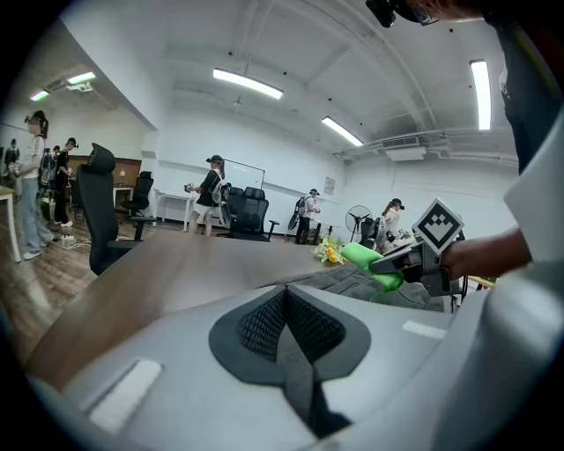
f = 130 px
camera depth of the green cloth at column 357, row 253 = 0.3 metres
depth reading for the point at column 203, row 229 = 2.7 metres
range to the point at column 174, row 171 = 2.5 metres
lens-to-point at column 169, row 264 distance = 0.3 metres
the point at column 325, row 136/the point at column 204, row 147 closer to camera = the point at column 204, row 147
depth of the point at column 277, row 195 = 3.6 metres
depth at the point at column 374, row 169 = 3.5 metres
